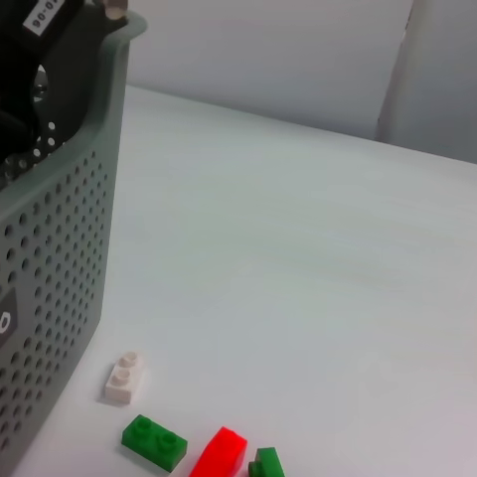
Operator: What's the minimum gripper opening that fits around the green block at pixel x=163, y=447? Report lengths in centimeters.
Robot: approx. 1.7 cm
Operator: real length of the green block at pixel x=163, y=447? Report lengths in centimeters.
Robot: approx. 3.3 cm
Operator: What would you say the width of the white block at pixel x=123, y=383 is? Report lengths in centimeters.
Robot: approx. 1.6 cm
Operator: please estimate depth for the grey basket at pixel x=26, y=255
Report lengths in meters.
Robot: approx. 0.238 m
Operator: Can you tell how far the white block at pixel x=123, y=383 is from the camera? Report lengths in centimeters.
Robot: approx. 34.4 cm
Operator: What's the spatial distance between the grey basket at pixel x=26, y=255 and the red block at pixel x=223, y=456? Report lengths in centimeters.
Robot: approx. 14.3 cm
